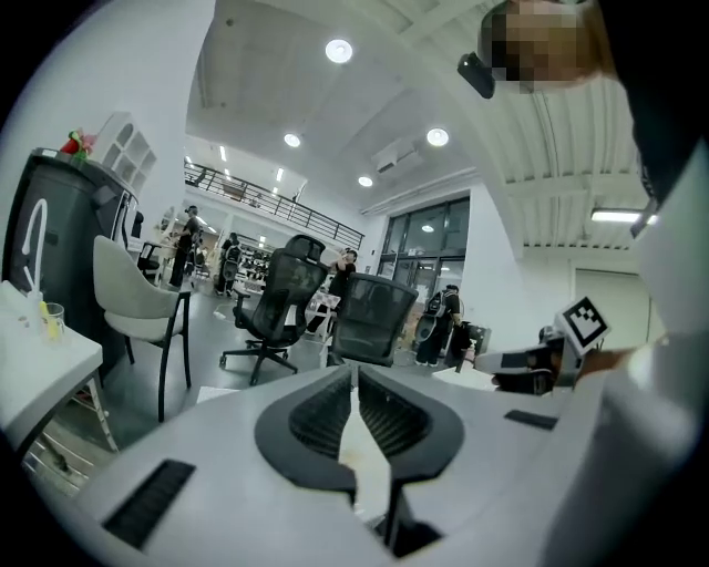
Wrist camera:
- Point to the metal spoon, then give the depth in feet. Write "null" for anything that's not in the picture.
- null
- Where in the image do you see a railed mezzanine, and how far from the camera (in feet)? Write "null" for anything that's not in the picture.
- (266, 199), 17.3 ft
